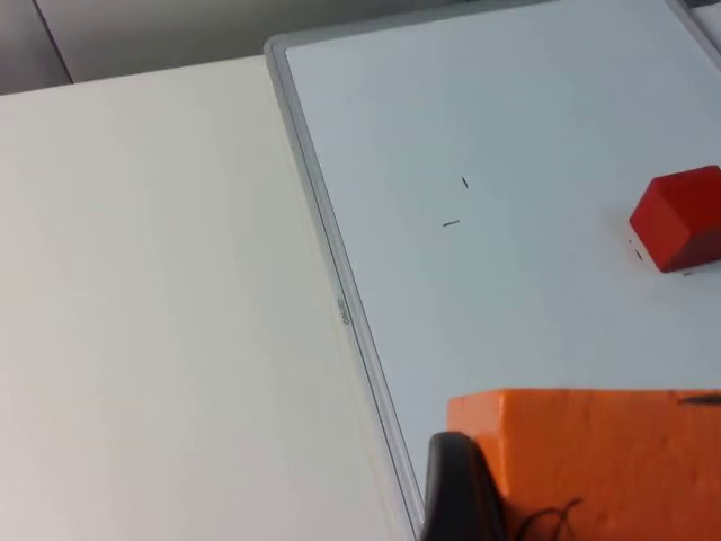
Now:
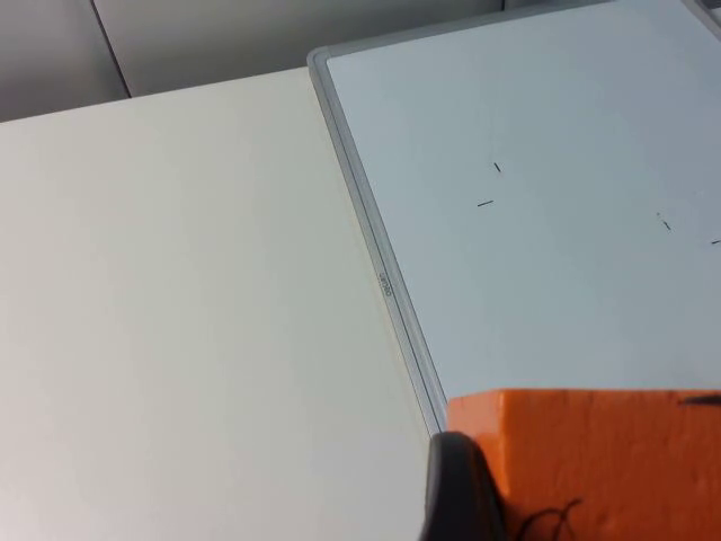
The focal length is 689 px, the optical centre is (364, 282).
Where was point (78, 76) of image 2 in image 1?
[11, 55]
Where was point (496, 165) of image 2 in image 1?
[463, 180]
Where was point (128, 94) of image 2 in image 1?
[70, 78]
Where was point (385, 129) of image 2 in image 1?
[347, 132]
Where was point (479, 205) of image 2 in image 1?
[443, 225]
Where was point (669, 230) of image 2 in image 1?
[637, 257]
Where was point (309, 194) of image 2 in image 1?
[263, 203]
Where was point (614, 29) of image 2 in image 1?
[588, 29]
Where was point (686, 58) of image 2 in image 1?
[661, 64]
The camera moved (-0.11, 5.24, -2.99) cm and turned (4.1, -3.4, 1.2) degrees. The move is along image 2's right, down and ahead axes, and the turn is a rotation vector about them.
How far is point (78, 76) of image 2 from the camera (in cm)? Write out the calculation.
Match in image 1: (11, 55)
Lens distortion: small
With the camera's turn undone = (11, 55) rotated by (-4.1, 3.4, -1.2) degrees = (64, 121)
Shift in y = 121 - 76 = 45 px
Pixels from centre = 121 - 282 = -161 px
Depth = (focal length * move down - pixels from centre * move ahead) / shift = (689 * 5.24 - (-161) * (-2.99)) / 45 = (3610.36 - 481.39) / 45 = 3128.97 / 45 = 69.5 cm
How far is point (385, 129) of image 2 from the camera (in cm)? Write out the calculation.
Match in image 1: (347, 132)
Lens distortion: small
With the camera's turn undone = (347, 132) rotated by (-4.1, 3.4, -1.2) degrees = (385, 183)
Shift in y = 183 - 129 = 54 px
Pixels from centre = 183 - 282 = -99 px
Depth = (focal length * move down - pixels from centre * move ahead) / shift = (689 * 5.24 - (-99) * (-2.99)) / 54 = (3610.36 - 296.01) / 54 = 3314.35 / 54 = 61.4 cm
